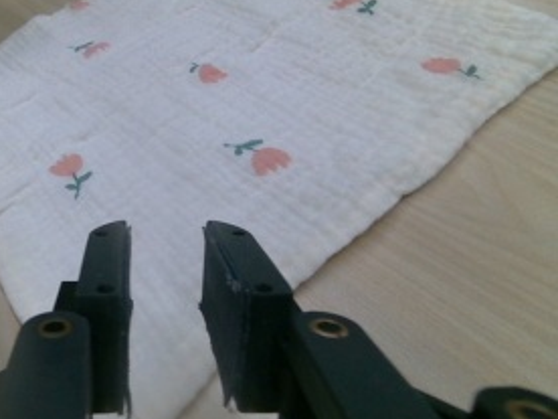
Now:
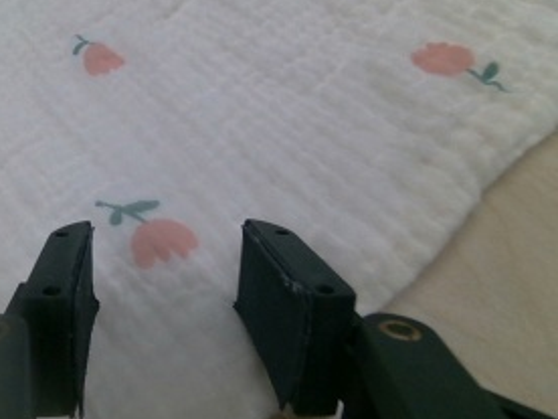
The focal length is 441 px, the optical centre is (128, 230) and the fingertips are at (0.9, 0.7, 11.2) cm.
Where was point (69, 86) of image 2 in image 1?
[190, 89]
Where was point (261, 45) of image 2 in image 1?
[321, 63]
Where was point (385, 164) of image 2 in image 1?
[411, 119]
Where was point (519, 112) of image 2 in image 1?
[492, 89]
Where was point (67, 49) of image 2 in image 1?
[185, 70]
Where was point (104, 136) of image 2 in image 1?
[220, 114]
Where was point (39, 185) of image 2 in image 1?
[183, 141]
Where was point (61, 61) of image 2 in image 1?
[182, 76]
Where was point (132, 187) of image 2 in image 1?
[244, 134]
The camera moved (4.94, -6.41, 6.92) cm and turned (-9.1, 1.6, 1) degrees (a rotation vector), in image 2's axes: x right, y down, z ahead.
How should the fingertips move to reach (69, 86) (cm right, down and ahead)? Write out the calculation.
In image 1: (190, 89)
Lens distortion: small
Without the rotation = (190, 89) rotated by (9.1, -1.6, -1) degrees = (178, 7)
Shift in x = 178 - 69 = 109 px
Pixels from centre = 178 - 128 = 50 px
Depth = (focal length * move right - pixels from centre * move ahead) / shift = (441 * 4.94 - 50 * 6.92) / 109 = (2178.54 - 346) / 109 = 1832.54 / 109 = 16.8 cm
Right of the camera = (x - centre x) * depth / focal length = (69 - 128) * 16.8 / 441 = -2.2 cm
Down from the camera = (y - centre y) * depth / focal length = (86 - 230) * 16.8 / 441 = -5.5 cm
Offset = (right, down, depth) - fingertips = (-2.2, -5.5, 16.8) - (0.9, 0.7, 11.2) = (-3.1, -6.2, 5.6) cm
Between the fingers? no
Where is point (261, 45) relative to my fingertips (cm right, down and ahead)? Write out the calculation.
In image 1: (321, 63)
Lens distortion: small
Without the rotation = (321, 63) rotated by (9.1, -1.6, -1) degrees = (317, -24)
Shift in y = -24 - 45 = -69 px
Pixels from centre = -24 - 230 = -254 px
Depth = (focal length * move down - pixels from centre * move ahead) / shift = (441 * (-6.41) - (-254) * 6.92) / (-69) = (-2826.81 - (-1757.68)) / (-69) = -1069.13 / (-69) = 15.5 cm
Right of the camera = (x - centre x) * depth / focal length = (261 - 128) * 15.5 / 441 = 4.7 cm
Down from the camera = (y - centre y) * depth / focal length = (45 - 230) * 15.5 / 441 = -6.5 cm
Offset = (right, down, depth) - fingertips = (4.7, -6.5, 15.5) - (0.9, 0.7, 11.2) = (3.8, -7.2, 4.3) cm
Between the fingers? no
